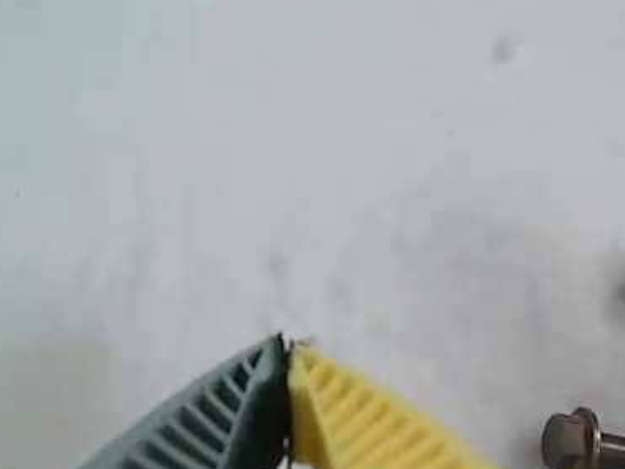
is point column 610, row 158 behind point column 213, row 441 depth-wise
A) Yes
B) No
Answer:
A)
At what distance from the camera does point column 401, row 292 appear?
A) 245 millimeters
B) 398 millimeters
C) 150 millimeters
Answer:
A)
How far is point column 2, row 180 from me, looking through this camera?
A) 271 millimeters
B) 461 millimeters
C) 160 millimeters
D) 94 millimeters
Answer:
A)
Is point column 188, row 312 less than 540 millimeters from the camera?
A) Yes
B) No
Answer:
A)
So is point column 2, row 309 further from the camera than 310 millimeters, would you say?
A) No
B) Yes
Answer:
A)
Judging from the image, how far is point column 490, row 412 from point column 401, row 292?
A) 17 millimeters
B) 28 millimeters
C) 46 millimeters
Answer:
C)
What is the distance between the camera and point column 490, row 412?
A) 225 millimeters
B) 1122 millimeters
C) 384 millimeters
D) 657 millimeters
Answer:
A)
